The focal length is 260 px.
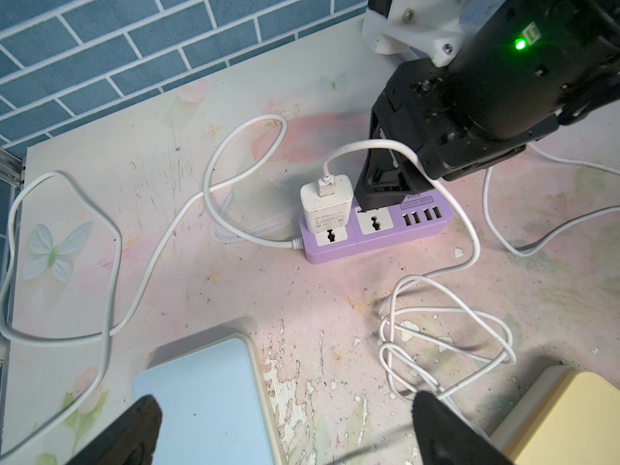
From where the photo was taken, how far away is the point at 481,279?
0.965ft

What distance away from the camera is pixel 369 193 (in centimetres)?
22.7

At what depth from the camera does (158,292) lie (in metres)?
0.307

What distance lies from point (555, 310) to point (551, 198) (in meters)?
0.119

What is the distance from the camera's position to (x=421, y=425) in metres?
0.087

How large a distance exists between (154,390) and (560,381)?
0.368 metres

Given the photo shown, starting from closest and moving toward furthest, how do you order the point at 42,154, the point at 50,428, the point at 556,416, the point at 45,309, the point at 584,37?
the point at 584,37
the point at 556,416
the point at 50,428
the point at 45,309
the point at 42,154

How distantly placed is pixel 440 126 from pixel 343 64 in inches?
13.23

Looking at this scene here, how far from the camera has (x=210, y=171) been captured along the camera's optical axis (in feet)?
1.196

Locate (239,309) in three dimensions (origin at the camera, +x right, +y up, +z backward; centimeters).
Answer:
(-8.4, -8.5, -29.4)

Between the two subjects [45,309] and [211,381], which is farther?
[45,309]

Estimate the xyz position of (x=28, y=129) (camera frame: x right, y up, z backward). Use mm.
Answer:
(-465, 161, -396)

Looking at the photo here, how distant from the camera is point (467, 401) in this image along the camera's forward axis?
0.253 m

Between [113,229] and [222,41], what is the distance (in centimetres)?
32.2

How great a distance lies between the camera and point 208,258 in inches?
12.53

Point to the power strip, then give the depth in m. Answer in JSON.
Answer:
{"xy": [376, 241], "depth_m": 0.283}

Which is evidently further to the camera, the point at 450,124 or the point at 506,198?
the point at 506,198

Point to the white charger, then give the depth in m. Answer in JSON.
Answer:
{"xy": [324, 213], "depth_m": 0.237}

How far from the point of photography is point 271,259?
31.4 centimetres
